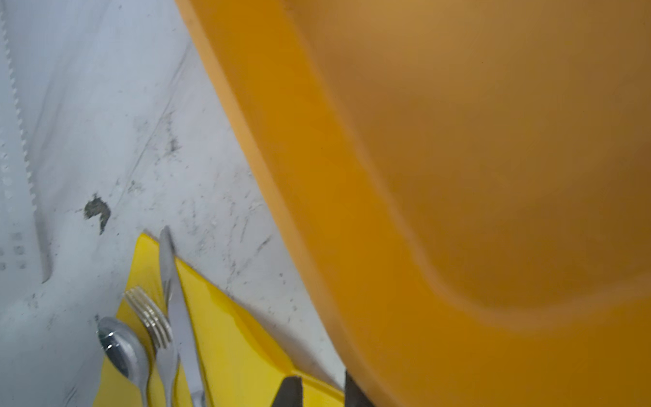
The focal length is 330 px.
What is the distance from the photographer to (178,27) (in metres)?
0.20

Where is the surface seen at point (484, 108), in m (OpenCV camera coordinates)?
(0.059, -0.033, 0.124)

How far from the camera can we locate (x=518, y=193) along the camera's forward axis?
119mm

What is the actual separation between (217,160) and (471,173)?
0.435 ft

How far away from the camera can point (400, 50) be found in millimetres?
137

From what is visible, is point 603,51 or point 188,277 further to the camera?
point 188,277

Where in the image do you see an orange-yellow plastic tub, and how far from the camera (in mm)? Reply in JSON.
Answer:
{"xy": [513, 126], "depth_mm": 119}

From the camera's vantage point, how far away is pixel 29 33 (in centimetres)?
27.8

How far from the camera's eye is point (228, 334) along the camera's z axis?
177mm

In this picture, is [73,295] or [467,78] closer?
[467,78]

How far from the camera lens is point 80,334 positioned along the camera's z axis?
242mm

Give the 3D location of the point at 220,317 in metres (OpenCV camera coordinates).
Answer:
(-0.058, 0.059, 0.179)

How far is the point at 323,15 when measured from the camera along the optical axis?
5.99 inches

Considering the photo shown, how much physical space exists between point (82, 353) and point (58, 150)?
0.493ft

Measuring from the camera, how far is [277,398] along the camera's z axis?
0.269 feet

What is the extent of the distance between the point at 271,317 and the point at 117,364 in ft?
0.40

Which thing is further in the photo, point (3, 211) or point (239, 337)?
point (3, 211)

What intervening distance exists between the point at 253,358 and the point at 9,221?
22.4 cm
